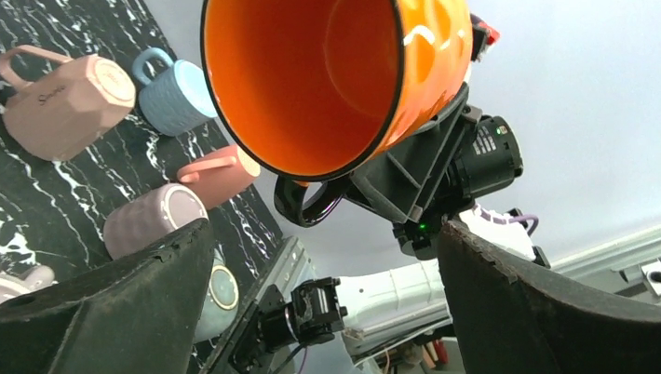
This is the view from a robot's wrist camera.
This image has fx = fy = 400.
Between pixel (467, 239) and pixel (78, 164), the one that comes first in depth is pixel (467, 239).
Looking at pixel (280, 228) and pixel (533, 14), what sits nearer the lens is pixel (533, 14).
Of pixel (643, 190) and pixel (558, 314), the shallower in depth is pixel (558, 314).
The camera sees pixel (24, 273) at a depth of 33 cm.
